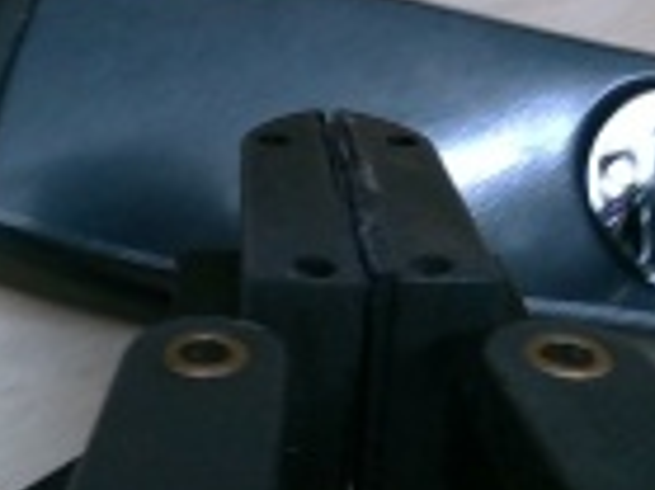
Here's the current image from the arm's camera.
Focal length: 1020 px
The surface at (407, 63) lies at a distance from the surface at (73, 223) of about 2.0 inches.
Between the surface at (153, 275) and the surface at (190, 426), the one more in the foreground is the surface at (190, 426).
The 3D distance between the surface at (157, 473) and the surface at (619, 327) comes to 3.2 inches.
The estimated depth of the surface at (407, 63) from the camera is 5.5 inches.
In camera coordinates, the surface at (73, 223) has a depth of 5.0 inches.
